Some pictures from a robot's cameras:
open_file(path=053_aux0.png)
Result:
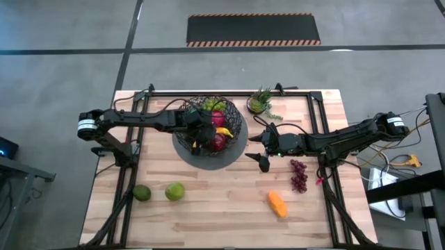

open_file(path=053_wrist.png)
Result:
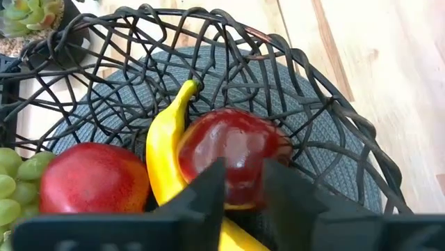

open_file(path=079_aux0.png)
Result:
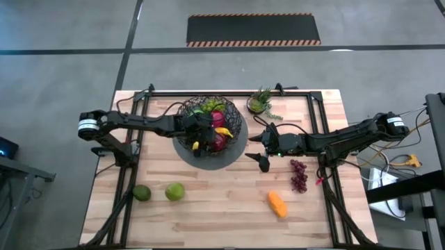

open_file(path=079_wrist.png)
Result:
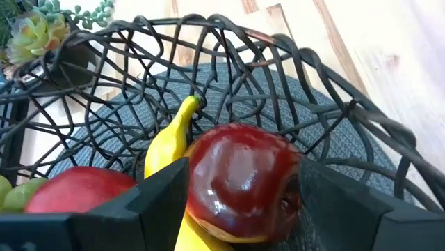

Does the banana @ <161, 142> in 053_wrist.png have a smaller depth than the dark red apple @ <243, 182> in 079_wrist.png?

no

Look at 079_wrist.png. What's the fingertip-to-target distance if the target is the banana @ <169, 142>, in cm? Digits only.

6.1

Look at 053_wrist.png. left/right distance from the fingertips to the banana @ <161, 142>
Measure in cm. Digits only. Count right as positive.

-5.6

